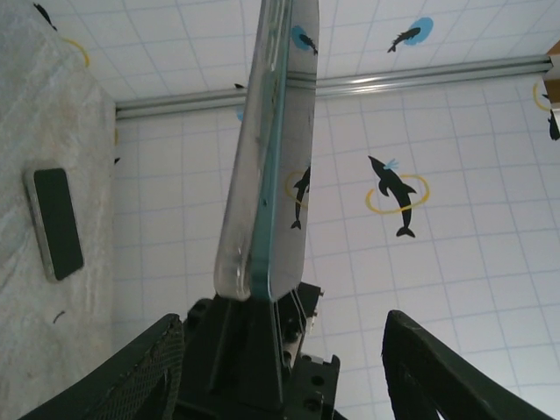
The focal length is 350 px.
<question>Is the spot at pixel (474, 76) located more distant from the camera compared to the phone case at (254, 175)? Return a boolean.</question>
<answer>true</answer>
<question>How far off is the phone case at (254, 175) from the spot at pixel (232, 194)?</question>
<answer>about 1.0 cm</answer>
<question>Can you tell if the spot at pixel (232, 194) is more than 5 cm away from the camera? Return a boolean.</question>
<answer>true</answer>
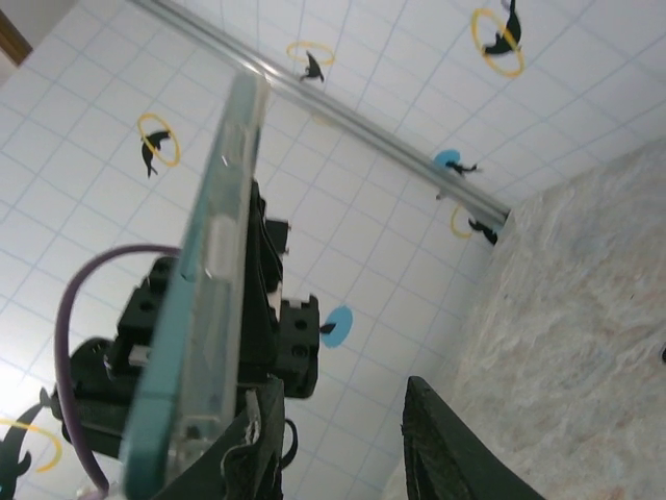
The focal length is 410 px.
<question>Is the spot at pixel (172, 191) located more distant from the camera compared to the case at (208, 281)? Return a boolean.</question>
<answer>true</answer>
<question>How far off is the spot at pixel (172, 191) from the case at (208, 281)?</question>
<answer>about 73.8 cm</answer>
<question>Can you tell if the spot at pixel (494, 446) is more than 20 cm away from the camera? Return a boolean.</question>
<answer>true</answer>
